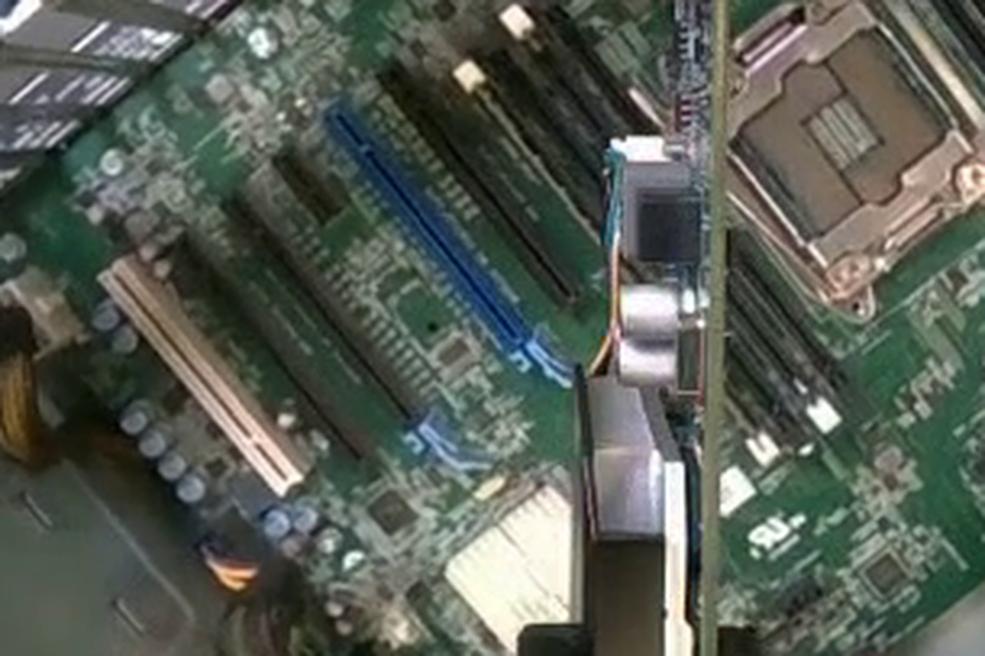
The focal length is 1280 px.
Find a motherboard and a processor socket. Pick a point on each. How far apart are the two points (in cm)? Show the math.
Motherboard: pixel (324, 260), depth ≈ 38.8 cm
Processor socket: pixel (860, 137), depth ≈ 38.3 cm
Offset in the image plane ≈ 16.6 cm
Depth offset = 38.8 - 38.3 = 0.5 cm
Straight-line distance = sqrt(offset in the image plane^2 + depth offset^2) = sqrt(16.6^2 + 0.5^2) = 16.6 cm
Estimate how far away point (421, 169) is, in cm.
38.4
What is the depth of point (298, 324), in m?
0.390
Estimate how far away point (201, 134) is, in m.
0.383
